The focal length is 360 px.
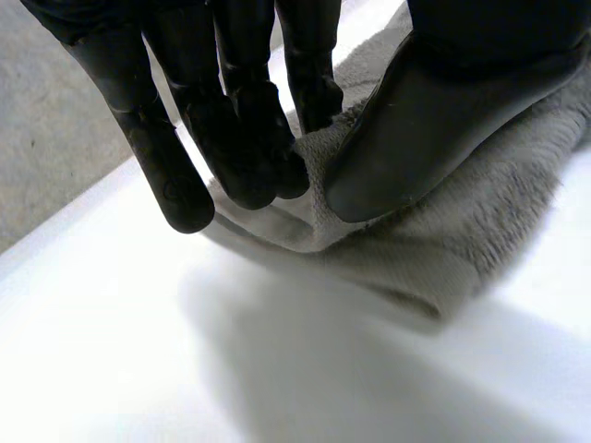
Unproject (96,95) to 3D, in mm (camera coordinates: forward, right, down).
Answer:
(586, -326, -211)

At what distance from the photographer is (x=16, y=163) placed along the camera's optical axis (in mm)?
542

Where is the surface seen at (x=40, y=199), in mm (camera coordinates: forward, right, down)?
(569, -406, -39)

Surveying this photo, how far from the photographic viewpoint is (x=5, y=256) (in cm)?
52.5

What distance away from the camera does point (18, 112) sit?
0.532 m

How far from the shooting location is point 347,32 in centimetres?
56.9

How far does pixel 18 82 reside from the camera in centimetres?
52.5

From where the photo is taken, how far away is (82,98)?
575 millimetres

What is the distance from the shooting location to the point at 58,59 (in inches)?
21.52

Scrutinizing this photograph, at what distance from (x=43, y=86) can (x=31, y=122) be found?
0.189 feet

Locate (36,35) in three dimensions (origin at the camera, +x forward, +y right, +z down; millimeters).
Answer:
(526, -380, -277)

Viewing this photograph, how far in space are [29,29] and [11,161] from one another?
0.194m

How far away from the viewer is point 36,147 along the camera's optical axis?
55.3 cm

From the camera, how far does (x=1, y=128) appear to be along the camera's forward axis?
0.525 metres
